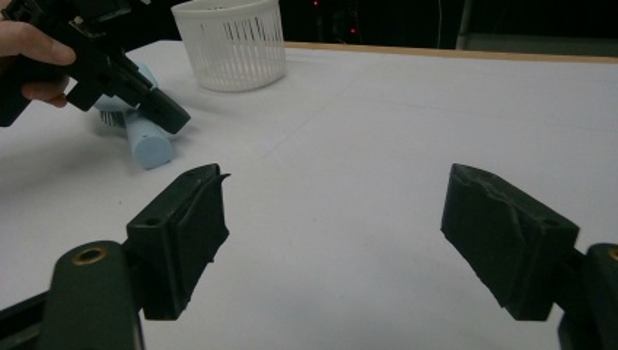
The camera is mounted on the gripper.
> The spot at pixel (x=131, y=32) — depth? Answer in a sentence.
The spot at pixel (x=131, y=32) has a depth from the camera of 1.230m.
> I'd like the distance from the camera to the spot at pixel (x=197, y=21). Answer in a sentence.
The image puts the spot at pixel (x=197, y=21) at a depth of 0.338m.
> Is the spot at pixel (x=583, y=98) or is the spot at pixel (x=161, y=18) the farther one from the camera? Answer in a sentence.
Looking at the spot at pixel (x=583, y=98) and the spot at pixel (x=161, y=18), the one further back is the spot at pixel (x=161, y=18).
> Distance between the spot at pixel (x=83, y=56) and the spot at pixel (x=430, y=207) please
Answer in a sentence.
The spot at pixel (x=83, y=56) and the spot at pixel (x=430, y=207) sit about 0.263m from each other.
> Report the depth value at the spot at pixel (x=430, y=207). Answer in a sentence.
The spot at pixel (x=430, y=207) is at a depth of 0.199m.
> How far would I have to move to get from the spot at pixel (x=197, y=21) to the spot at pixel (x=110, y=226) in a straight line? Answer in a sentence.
The spot at pixel (x=197, y=21) and the spot at pixel (x=110, y=226) are 0.235m apart.
